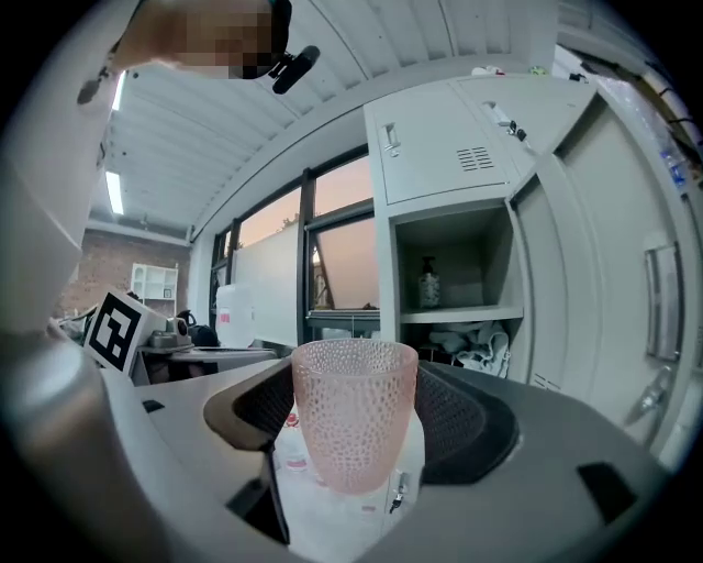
Q: Depth reading at the bottle near (430, 284)? I need it in centimeters. Digits only.
A: 50.2
Q: camera-to-spot at (493, 188) minus camera-to-spot at (280, 381)? I need it in centimeters. Digits only.
A: 16.5
Q: The spot at (424, 201) is how far from the camera? I need it in centimeters. Digits only.
A: 30.3
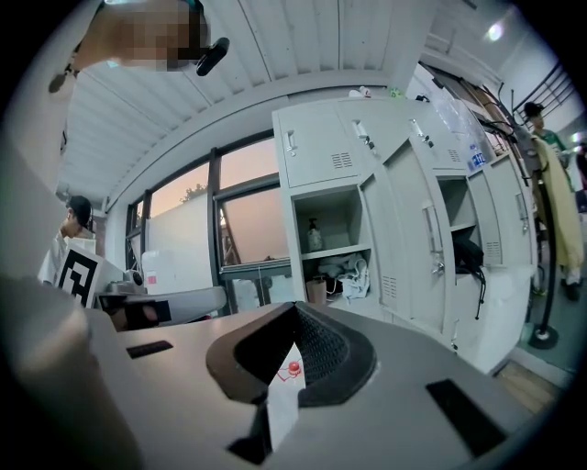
Q: Depth reading at the crumpled cloth near (355, 274)? I need it in centimeters. Digits only.
A: 55.6
Q: camera-to-open locker near (332, 218) minus camera-to-spot at (362, 175)? I need it in centimeters. Digits only.
A: 39.0
Q: The spot at (192, 304) is how far from the camera? I need it in centimeters. Digits only.
A: 10.5
